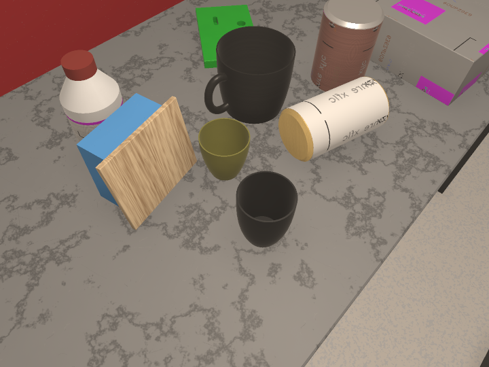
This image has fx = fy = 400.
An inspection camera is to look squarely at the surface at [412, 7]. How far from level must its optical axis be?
90 deg
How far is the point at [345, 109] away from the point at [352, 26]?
0.10 m
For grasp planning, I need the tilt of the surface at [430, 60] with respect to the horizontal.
90 deg
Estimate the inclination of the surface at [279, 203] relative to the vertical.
9 deg
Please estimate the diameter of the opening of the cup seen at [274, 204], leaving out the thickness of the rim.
0.05 m
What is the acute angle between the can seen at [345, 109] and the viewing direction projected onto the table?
57 deg
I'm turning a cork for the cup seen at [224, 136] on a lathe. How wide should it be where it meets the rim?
0.05 m
